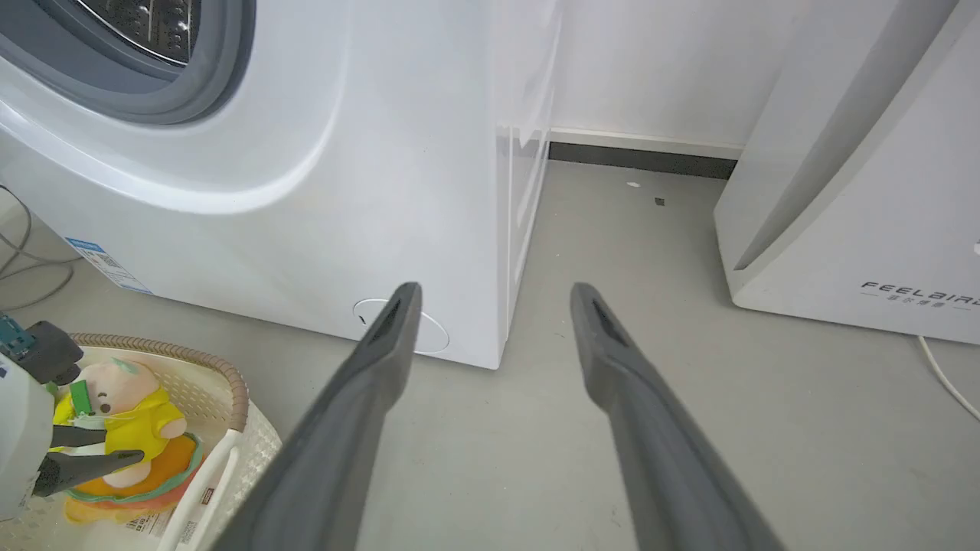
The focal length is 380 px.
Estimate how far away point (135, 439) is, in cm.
33.3
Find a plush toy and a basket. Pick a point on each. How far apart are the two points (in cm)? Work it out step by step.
Plush toy: pixel (117, 400), depth: about 33.3 cm
Basket: pixel (199, 377), depth: about 36.4 cm
Gap across the image: about 5.9 cm
Depth gap = 36.4 - 33.3 = 3.1 cm
Straight-line distance = sqrt(gap across the image^2 + depth gap^2) = sqrt(5.9^2 + 3.1^2) = 6.7 cm
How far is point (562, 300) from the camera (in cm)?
56.0
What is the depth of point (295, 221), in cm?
32.4
